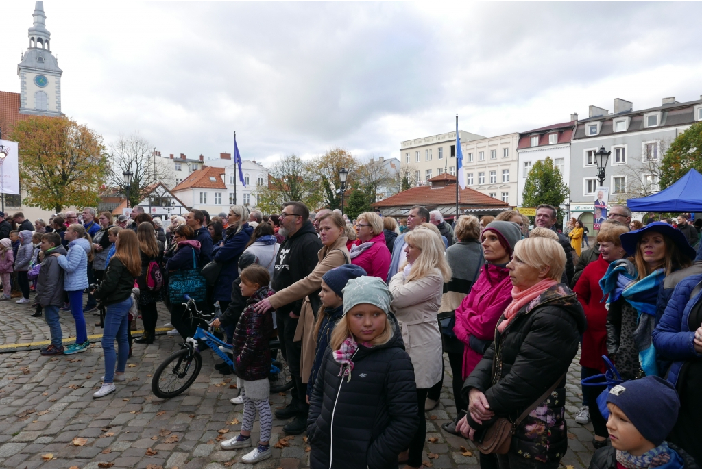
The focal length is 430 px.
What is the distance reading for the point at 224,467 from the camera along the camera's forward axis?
3717mm

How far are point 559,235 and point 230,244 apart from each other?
4.69 metres

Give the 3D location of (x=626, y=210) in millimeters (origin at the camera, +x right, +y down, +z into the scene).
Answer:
(3597, -313, 5578)

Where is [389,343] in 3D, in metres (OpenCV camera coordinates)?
(0.22, 0.63, 2.47)

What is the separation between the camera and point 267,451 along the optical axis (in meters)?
3.82

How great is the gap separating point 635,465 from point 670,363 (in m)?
1.05

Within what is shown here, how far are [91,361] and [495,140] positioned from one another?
59.1m

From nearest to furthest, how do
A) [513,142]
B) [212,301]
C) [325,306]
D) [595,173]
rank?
1. [325,306]
2. [212,301]
3. [595,173]
4. [513,142]

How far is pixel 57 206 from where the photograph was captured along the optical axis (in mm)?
35844

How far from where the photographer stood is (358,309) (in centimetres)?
251

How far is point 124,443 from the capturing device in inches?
162

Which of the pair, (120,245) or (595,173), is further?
(595,173)

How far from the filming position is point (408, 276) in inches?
142

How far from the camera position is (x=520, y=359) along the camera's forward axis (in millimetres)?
2250

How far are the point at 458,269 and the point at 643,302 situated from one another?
159cm

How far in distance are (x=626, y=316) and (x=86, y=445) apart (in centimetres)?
494

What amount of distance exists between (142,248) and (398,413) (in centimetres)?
553

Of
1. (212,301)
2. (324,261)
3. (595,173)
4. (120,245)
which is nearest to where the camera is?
(324,261)

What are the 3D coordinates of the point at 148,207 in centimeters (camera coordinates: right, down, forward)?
(-2237, -295, 4725)

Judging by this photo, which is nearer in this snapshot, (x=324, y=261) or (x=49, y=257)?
(x=324, y=261)

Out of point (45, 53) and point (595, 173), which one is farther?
point (45, 53)

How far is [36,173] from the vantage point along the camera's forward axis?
3606cm

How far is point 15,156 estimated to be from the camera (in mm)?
12578
